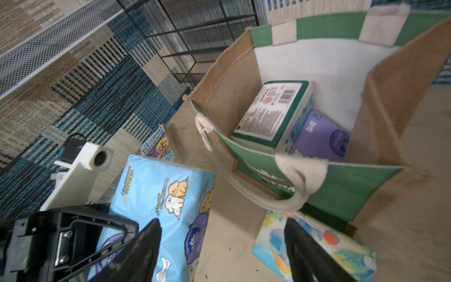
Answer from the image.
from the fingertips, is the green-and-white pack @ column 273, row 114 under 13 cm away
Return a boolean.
False

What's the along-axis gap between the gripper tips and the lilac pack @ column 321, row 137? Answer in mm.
Around 193 mm to go.

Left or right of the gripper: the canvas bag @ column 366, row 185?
Confirmed: right.

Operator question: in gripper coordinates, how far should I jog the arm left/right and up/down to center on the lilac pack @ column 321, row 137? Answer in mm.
The alignment correction needed for the lilac pack @ column 321, row 137 in the tool frame is 173 mm right and 34 mm down.

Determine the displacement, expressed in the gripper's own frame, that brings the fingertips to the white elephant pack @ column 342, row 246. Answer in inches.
Go 6.2 in right, 5.0 in down and 2.7 in forward.

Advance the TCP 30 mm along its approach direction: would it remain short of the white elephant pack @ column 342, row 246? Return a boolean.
True

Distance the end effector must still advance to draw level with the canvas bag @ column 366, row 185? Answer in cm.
3.3 cm in the pointing direction.

